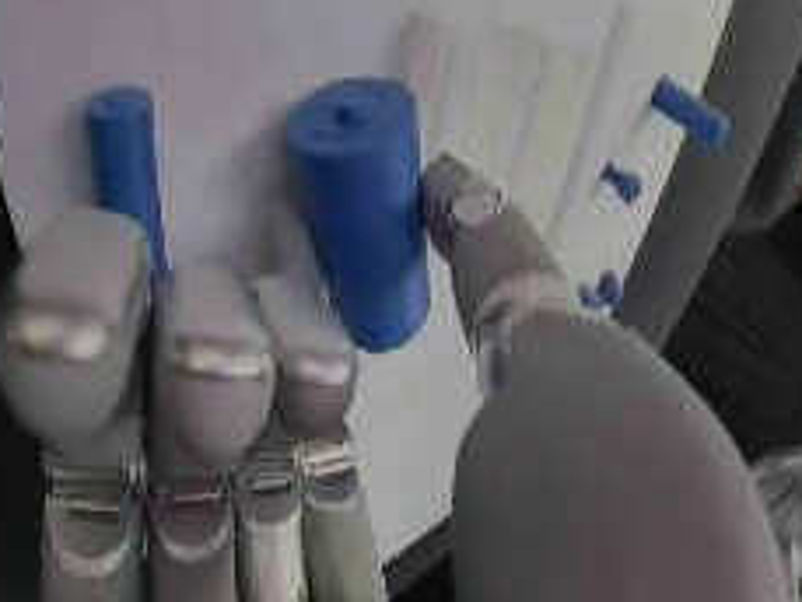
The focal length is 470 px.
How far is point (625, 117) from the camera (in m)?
0.210
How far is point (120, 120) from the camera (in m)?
0.077
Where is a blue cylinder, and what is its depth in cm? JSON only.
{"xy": [355, 152], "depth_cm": 10.3}
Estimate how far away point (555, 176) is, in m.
0.205
